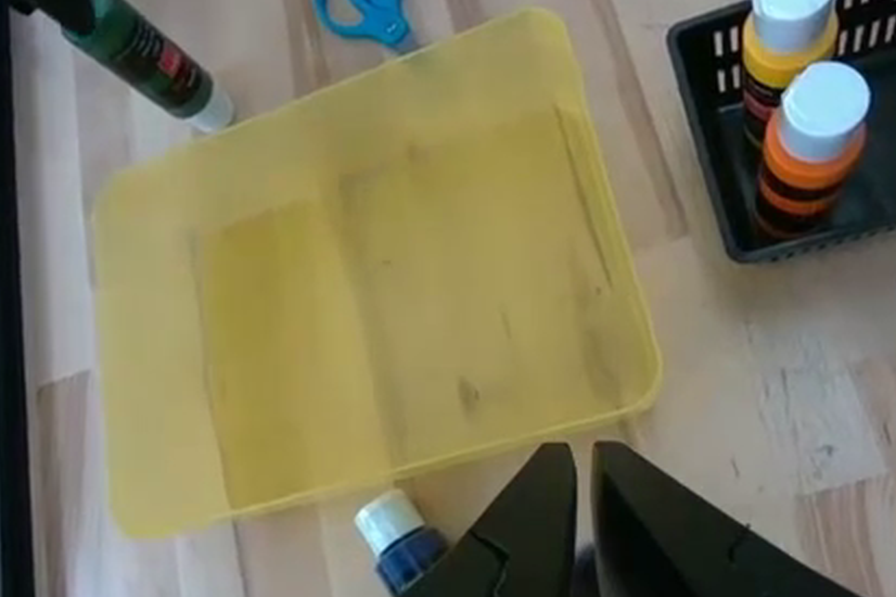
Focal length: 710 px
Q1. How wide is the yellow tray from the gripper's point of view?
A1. 26.2 centimetres.

